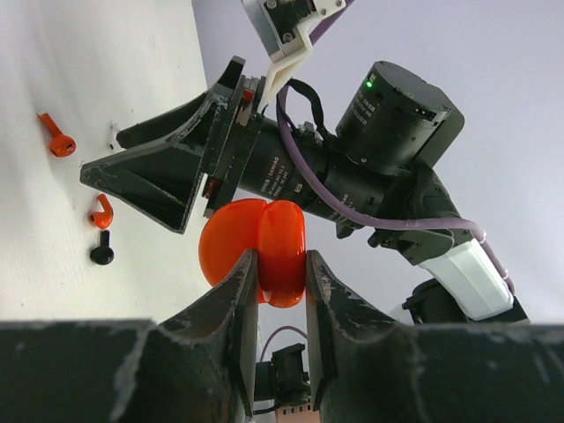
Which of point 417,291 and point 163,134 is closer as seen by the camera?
point 163,134

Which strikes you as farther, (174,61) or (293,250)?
(174,61)

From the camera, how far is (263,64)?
0.784 meters

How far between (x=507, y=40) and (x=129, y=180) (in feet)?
2.817

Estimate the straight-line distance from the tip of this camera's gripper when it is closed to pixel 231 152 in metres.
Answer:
0.096

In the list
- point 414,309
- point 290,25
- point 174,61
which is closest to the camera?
point 290,25

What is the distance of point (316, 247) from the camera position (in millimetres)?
856

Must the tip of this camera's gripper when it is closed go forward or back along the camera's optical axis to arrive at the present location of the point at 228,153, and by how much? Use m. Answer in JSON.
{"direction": "forward", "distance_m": 0.071}

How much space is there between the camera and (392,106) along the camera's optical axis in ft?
0.668

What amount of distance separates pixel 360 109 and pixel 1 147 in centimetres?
21.8

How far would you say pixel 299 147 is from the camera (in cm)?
24.1

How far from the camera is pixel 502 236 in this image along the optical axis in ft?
2.706

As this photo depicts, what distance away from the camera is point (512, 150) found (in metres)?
0.786

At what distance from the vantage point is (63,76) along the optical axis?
26.6cm

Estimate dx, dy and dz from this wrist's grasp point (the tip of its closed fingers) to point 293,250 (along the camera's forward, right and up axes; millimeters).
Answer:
(-12, 5, 3)

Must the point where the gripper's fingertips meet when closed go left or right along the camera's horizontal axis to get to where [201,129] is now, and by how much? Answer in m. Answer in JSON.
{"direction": "left", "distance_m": 0.050}

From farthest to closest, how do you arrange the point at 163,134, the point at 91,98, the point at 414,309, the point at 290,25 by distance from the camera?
1. the point at 414,309
2. the point at 91,98
3. the point at 163,134
4. the point at 290,25

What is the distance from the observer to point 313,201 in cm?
25.1

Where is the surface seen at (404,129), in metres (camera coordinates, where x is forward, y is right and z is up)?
(0.210, 0.071, 0.050)

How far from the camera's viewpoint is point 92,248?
27.2 centimetres

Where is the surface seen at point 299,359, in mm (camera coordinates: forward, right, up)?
(575, 20, -250)

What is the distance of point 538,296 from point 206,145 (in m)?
0.966

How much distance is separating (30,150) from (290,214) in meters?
0.193

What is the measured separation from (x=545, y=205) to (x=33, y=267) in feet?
3.197

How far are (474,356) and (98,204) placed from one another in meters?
0.313

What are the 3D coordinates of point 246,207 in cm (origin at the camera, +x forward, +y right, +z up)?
(16.1, -1.9, 0.2)

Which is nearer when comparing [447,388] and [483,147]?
[447,388]
